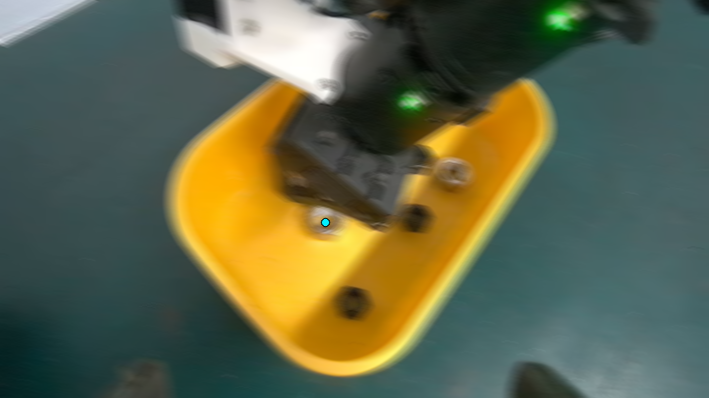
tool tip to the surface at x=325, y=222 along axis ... 0.16m
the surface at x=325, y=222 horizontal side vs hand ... left
